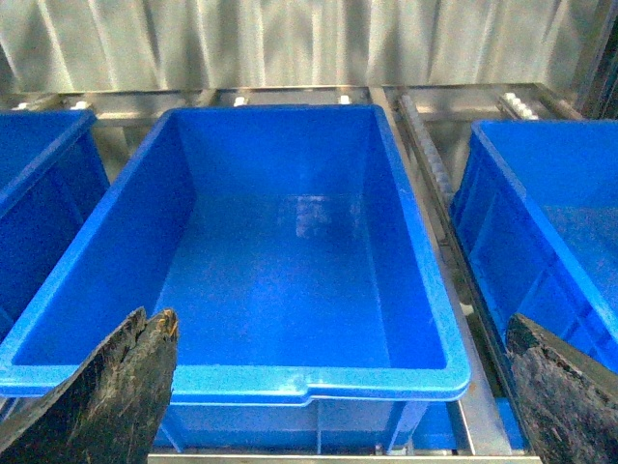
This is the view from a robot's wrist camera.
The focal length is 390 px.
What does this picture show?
It shows blue plastic bins side by side on a metal frame, with dark textured gripper fingers at the lower corners.
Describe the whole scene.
An empty blue plastic bin sits in the centre, with parts of other blue bins to its left and right. Metal rails run between and behind the bins, and a pale, shiny surface is in the background. Two dark, textured gripper fingers reach in from the bottom left and bottom right.
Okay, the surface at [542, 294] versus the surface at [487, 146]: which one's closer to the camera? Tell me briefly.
It looks like the surface at [542, 294] is nearer.
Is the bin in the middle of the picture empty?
Yes, the middle bin is empty.
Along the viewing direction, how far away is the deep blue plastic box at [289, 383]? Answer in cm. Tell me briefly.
Roughly 26.4 centimeters.
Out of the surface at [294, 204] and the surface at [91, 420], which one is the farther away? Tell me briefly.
I think the surface at [294, 204].
